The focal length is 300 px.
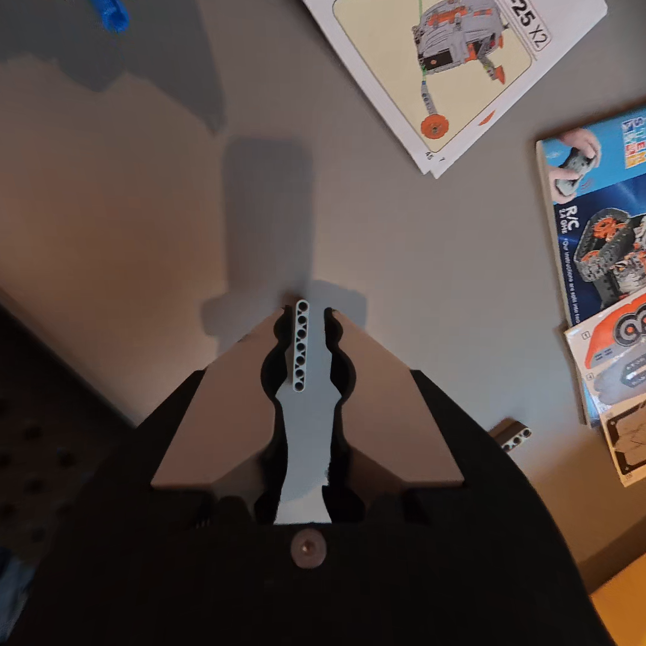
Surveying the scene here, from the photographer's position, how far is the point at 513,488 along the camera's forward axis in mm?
62

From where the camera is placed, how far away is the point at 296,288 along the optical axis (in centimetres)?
18.2

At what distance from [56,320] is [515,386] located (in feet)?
0.94

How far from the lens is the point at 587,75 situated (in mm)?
182

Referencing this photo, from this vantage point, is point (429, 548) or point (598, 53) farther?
point (598, 53)

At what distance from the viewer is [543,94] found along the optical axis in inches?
7.13

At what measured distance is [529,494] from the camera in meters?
0.06

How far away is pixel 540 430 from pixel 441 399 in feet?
0.58

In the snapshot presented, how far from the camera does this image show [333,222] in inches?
7.05

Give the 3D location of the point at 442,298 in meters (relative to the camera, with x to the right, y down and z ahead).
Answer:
(0.074, -0.015, 0.191)

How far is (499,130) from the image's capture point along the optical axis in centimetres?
18.1

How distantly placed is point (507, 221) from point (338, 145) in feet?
0.36

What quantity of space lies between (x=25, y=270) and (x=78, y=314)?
35 millimetres

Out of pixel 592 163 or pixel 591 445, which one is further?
pixel 591 445

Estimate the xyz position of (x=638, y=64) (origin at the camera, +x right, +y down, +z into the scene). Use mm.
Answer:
(177, -144, 184)

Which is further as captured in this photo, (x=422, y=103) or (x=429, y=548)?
(x=422, y=103)

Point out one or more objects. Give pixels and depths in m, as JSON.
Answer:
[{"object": "table", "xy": [421, 289], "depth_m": 0.189}, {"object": "blue booklet", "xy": [613, 219], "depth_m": 0.191}, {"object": "instruction sheet", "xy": [441, 55], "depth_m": 0.172}, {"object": "sticker sheet", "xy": [624, 348], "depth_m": 0.202}]

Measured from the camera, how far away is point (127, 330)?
175 mm
